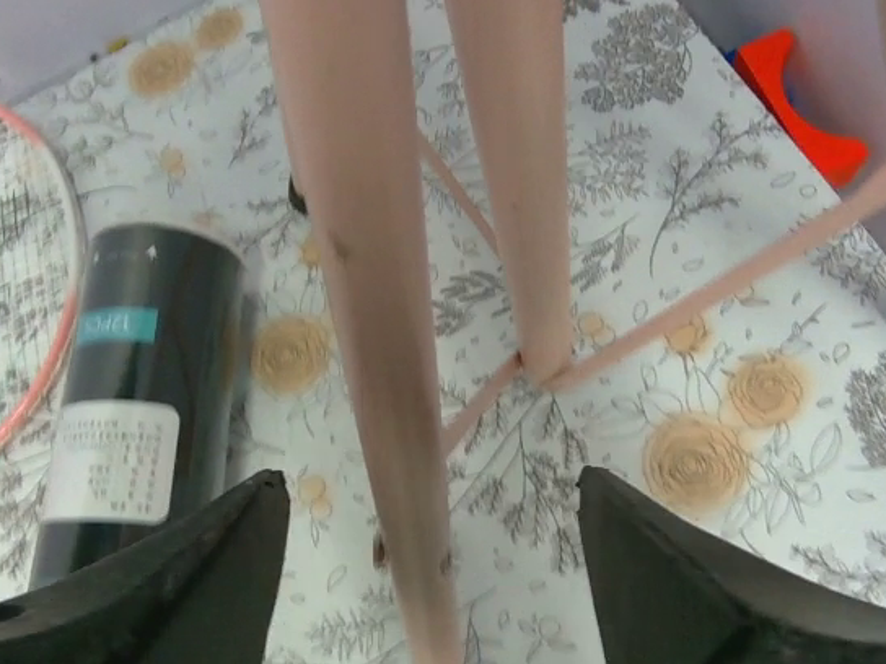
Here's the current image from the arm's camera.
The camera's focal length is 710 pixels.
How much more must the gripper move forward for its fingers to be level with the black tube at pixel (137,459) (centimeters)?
Depth-wise, along the approach, the black tube at pixel (137,459) lies in front of the fingers by 6.4 centimeters.
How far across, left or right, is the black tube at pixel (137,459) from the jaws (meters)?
The left-right offset of the black tube at pixel (137,459) with respect to the end effector is 0.107 meters left.
